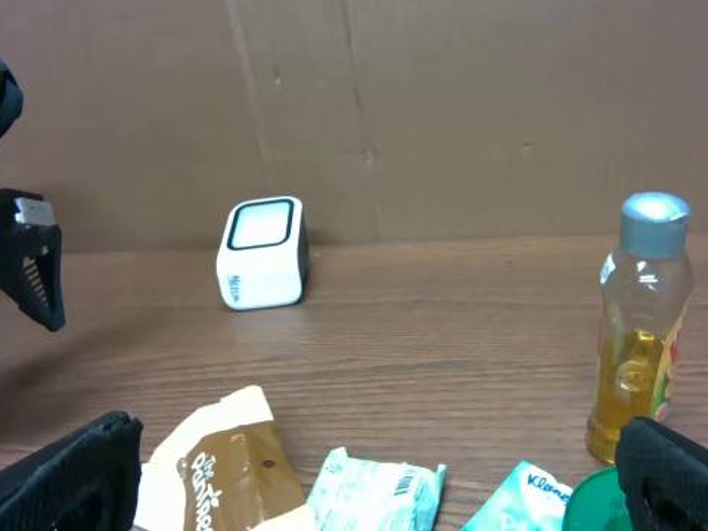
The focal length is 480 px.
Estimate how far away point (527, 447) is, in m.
0.314
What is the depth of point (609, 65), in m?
0.508
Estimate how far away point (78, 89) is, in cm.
65.1
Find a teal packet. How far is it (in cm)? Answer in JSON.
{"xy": [527, 506], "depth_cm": 24.6}
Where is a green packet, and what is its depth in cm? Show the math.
Position in the image: (369, 494)
Edge pixels: (313, 485), (436, 507)
Apparent size = sqrt((436 - 313)**2 + (507 - 485)**2) = 125 px
True size ~ 7.3 cm
Distance from the camera = focal length * true size / apparent size = 480 * 7.3 / 125 = 28.0 cm
